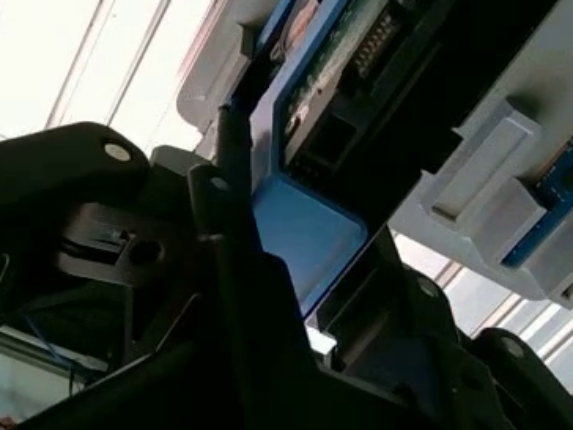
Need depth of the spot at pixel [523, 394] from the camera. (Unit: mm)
109 millimetres
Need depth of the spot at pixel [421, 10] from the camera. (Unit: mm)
100 millimetres
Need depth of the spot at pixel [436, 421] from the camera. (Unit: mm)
85 millimetres
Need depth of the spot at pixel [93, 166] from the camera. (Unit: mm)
99 millimetres
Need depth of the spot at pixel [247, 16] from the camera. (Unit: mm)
244 millimetres
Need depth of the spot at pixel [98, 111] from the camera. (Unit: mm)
267 millimetres
